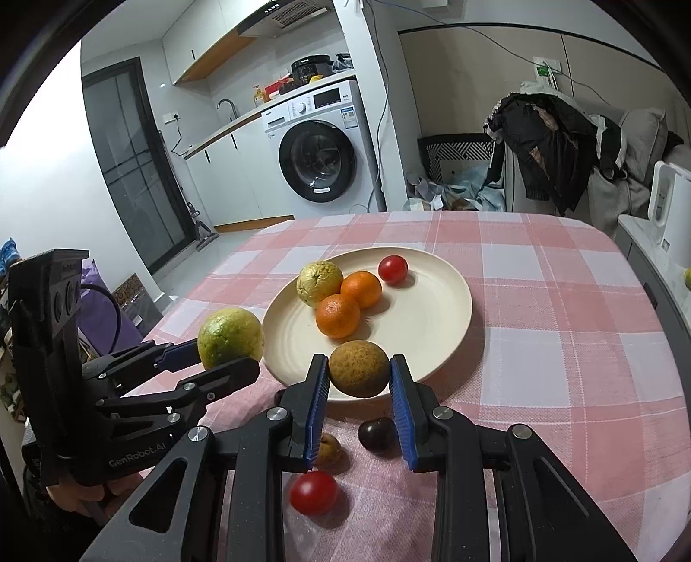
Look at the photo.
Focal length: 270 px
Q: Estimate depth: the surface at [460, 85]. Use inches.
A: 42.4 in
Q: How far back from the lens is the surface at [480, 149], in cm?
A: 129.0 cm
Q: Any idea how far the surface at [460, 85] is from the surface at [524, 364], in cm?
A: 164.2 cm
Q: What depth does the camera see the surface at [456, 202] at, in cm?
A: 121.2 cm
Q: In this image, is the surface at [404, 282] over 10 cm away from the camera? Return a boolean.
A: true
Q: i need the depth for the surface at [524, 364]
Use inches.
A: 6.6 in
